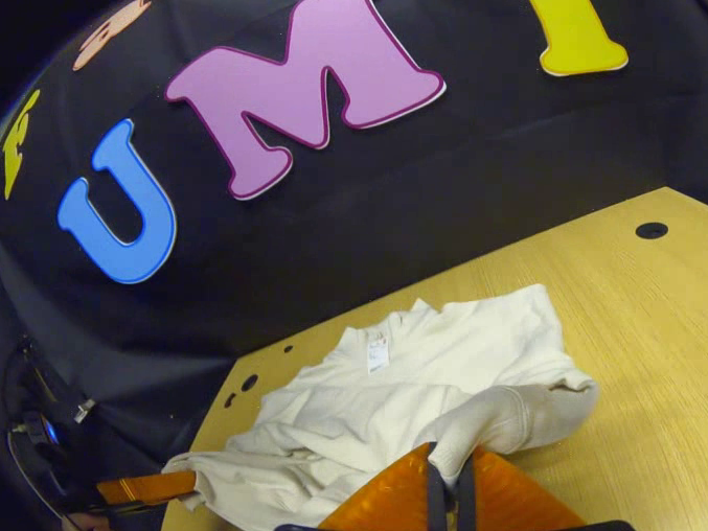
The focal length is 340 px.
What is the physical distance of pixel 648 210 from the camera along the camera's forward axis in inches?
15.75

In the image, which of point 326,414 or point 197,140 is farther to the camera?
point 197,140

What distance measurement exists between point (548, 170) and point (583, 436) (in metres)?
0.454

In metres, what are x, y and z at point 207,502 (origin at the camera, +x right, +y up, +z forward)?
(-0.191, -0.280, 0.258)

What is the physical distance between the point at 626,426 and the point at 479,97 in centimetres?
49.1

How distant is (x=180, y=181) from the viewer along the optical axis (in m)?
0.491

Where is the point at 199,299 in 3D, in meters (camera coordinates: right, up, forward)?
(-0.331, -0.069, 0.652)

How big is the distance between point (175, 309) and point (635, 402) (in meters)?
0.802

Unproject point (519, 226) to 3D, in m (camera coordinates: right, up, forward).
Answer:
(0.281, 0.084, 0.528)

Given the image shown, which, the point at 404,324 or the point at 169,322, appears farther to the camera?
the point at 169,322

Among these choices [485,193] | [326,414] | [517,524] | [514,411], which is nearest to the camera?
[517,524]

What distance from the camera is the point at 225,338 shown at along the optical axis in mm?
723

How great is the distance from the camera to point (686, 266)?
25.9cm

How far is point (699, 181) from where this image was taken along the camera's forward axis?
363 mm

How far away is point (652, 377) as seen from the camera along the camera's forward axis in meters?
0.190

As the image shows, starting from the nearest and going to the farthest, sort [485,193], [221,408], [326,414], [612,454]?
1. [612,454]
2. [326,414]
3. [485,193]
4. [221,408]

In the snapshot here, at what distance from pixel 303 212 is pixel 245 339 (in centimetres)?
38.0

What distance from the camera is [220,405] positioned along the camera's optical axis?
653 millimetres

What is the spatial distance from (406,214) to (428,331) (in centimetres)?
21.4

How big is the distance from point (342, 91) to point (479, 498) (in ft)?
1.638

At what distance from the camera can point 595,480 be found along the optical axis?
151 mm

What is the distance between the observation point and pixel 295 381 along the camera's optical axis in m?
0.533

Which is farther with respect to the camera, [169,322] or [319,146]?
[169,322]
